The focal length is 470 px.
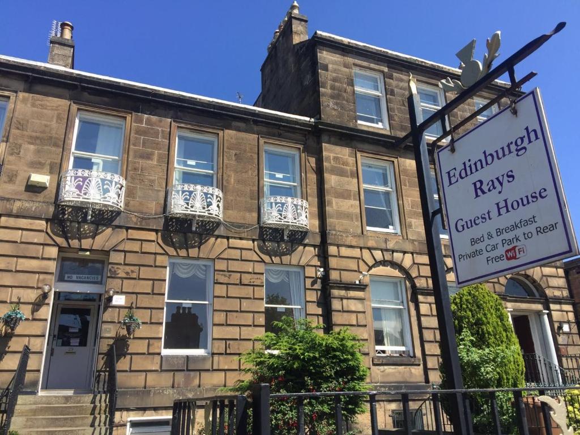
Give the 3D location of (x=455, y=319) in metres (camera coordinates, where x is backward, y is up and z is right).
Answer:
(-11.42, -2.50, 4.04)

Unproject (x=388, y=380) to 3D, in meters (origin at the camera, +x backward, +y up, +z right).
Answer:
(-12.63, -4.41, 2.68)

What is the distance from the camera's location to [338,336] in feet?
30.9

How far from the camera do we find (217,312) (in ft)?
38.6

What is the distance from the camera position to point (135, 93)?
12695 mm

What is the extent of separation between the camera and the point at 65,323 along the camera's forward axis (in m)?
11.9

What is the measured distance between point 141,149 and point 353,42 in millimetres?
8217

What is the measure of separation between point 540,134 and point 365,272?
30.9 feet

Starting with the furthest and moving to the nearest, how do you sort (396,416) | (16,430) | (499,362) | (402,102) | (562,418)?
(402,102) > (396,416) > (499,362) > (16,430) > (562,418)

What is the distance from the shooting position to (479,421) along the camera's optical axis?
8898mm

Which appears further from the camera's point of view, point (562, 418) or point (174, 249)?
point (174, 249)

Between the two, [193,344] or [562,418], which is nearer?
[562,418]

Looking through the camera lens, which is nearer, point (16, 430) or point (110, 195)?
point (16, 430)

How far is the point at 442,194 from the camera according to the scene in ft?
17.6

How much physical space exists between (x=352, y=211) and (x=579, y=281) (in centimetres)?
1589

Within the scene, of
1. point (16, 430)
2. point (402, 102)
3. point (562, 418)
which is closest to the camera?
point (562, 418)

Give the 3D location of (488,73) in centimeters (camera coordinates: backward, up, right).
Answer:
(-506, 156, 215)

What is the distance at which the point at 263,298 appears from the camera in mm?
12367

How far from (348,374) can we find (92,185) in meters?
7.29

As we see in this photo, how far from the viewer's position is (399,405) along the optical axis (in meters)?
12.3

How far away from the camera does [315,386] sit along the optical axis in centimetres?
877

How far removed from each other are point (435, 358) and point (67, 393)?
957 centimetres

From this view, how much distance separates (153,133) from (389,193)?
7503 mm
